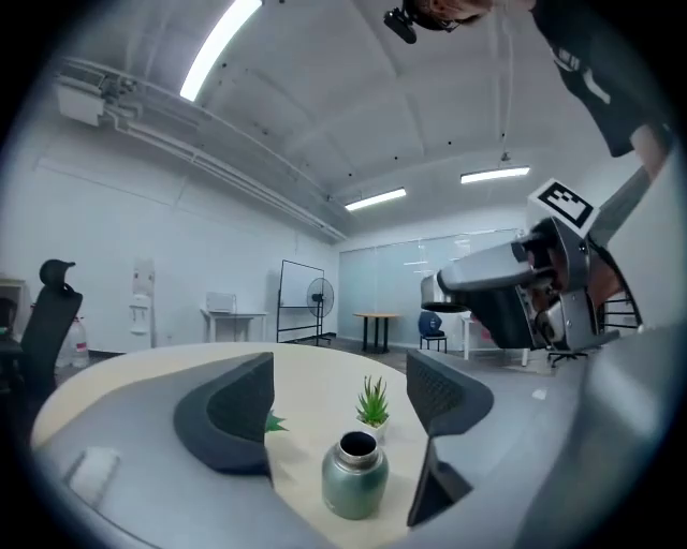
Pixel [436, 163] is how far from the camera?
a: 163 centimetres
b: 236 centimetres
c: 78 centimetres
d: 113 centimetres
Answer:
b
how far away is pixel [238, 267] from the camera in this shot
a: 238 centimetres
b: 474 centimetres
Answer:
a
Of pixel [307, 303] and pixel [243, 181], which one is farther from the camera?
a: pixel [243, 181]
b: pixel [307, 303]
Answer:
b
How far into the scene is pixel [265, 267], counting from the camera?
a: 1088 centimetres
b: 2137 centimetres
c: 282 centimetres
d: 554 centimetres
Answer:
c
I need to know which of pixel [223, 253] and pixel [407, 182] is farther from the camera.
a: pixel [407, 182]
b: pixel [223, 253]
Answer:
a
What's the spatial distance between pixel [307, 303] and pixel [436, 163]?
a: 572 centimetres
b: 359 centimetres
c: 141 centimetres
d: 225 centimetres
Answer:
b
